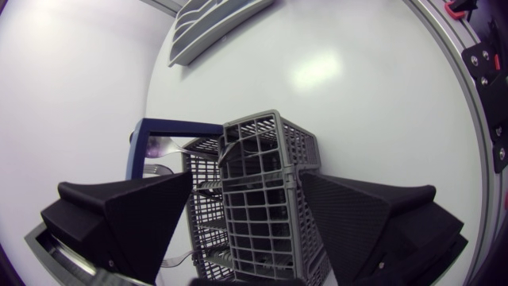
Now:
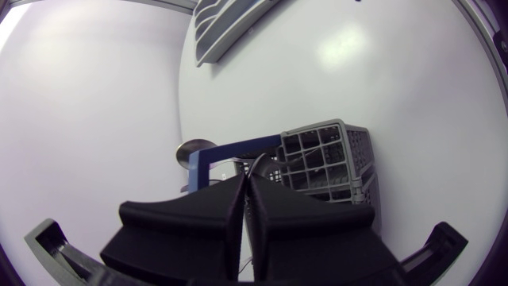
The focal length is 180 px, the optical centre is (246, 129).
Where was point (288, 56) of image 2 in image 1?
[252, 65]
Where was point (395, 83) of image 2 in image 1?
[351, 95]
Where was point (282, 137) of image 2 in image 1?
[225, 127]
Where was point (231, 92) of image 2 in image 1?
[195, 95]
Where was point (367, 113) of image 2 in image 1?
[319, 122]
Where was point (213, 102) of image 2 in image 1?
[178, 103]
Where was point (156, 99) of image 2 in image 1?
[126, 94]
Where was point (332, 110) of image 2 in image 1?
[285, 117]
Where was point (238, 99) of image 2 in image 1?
[200, 102]
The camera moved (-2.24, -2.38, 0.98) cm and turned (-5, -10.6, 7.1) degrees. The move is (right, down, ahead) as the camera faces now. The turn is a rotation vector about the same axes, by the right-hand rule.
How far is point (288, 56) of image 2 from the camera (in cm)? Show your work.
Match in image 1: (252, 65)
Lens distortion: too large to triangulate
Depth by eye ≈ 30.9 cm
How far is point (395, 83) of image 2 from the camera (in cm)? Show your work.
Match in image 1: (351, 95)
Lens distortion: too large to triangulate
Depth by eye ≈ 17.0 cm
